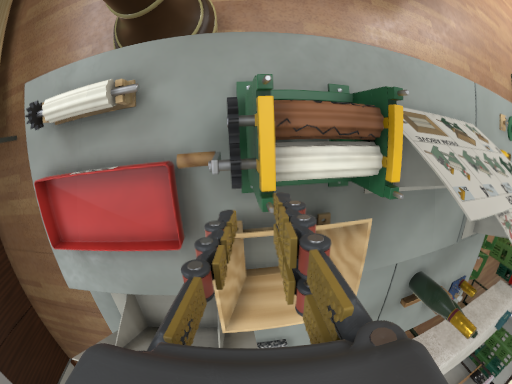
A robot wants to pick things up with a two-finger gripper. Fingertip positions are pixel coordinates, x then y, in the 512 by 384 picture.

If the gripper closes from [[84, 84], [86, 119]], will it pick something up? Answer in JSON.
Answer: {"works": true}

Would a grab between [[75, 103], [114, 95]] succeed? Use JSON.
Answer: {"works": false, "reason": "too_narrow"}

